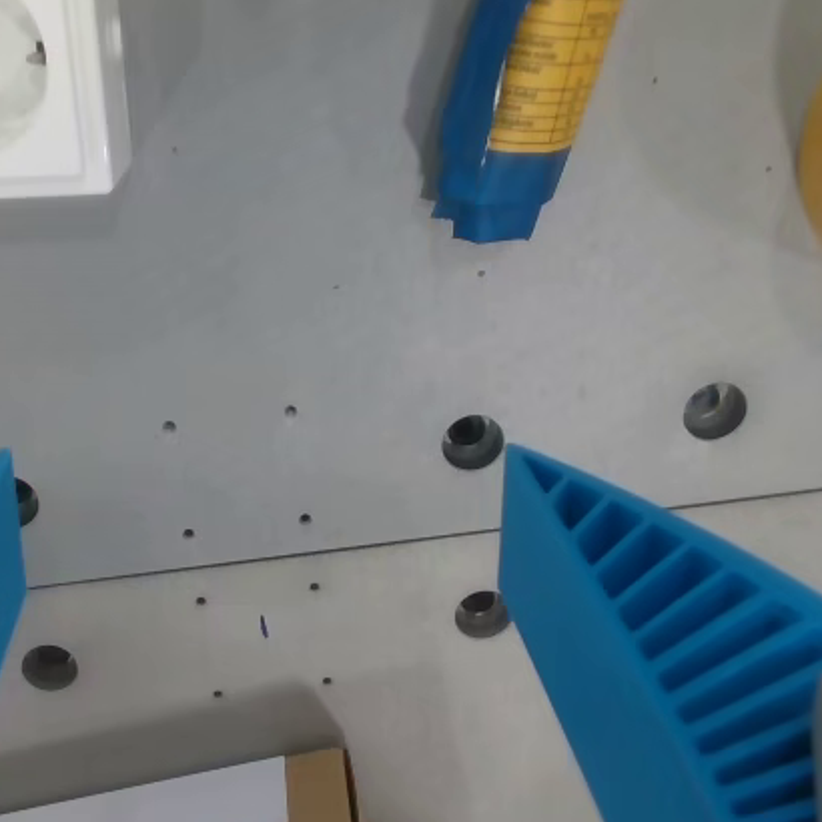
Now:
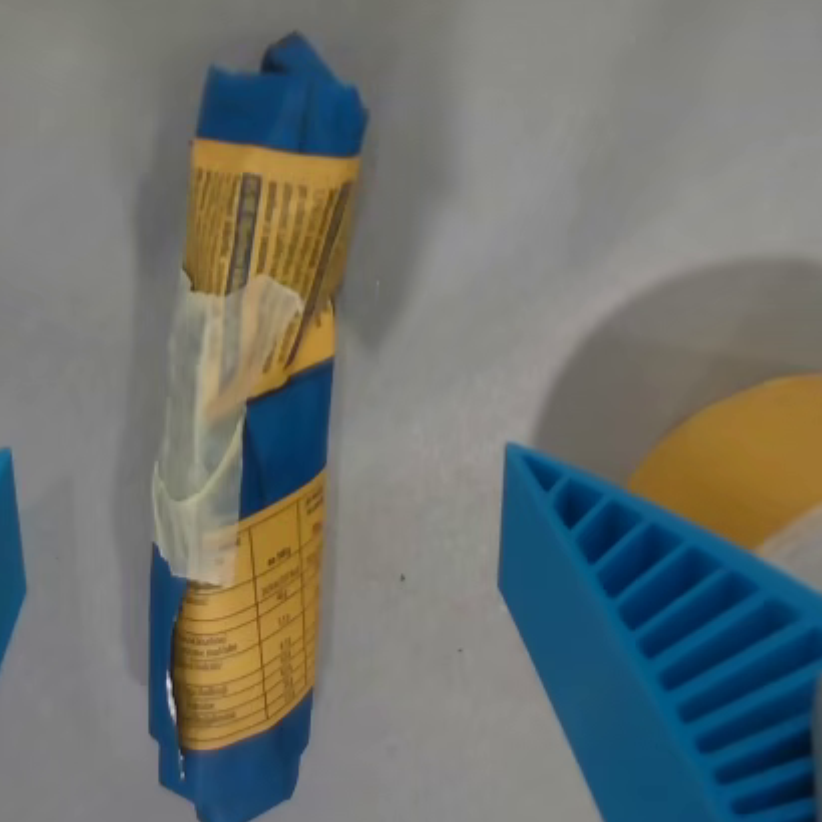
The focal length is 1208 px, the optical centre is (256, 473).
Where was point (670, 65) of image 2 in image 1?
out of view
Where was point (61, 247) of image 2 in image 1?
out of view
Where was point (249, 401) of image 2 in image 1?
out of view
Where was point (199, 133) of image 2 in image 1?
out of view
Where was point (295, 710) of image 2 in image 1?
[562, 152]
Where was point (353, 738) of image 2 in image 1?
[567, 229]
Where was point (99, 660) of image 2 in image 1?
[383, 105]
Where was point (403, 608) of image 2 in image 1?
[647, 111]
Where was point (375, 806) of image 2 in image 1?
[564, 299]
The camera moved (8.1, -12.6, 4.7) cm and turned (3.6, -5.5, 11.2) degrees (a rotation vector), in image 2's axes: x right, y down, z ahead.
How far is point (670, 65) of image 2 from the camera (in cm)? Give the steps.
In image 1: out of view, so can't triangulate
Estimated depth ≈ 22.6 cm
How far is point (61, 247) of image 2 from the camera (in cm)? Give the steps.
In image 1: out of view, so can't triangulate
Estimated depth ≈ 23.7 cm
